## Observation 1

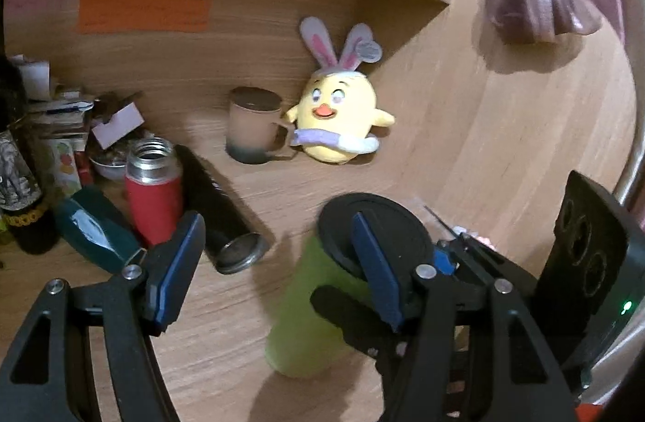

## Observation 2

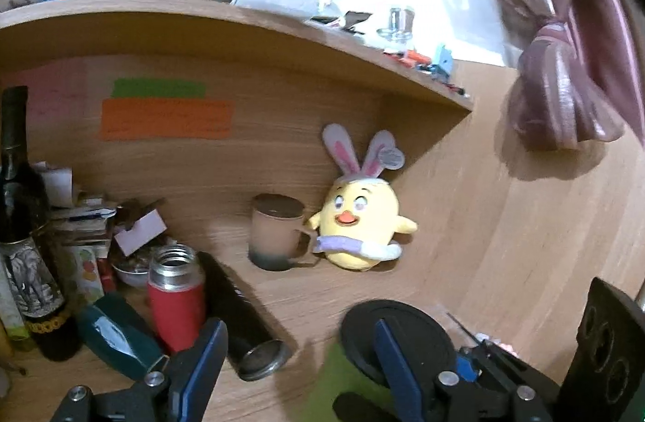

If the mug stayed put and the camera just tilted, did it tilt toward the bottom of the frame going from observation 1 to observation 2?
no
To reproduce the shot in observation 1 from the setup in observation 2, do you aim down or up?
down
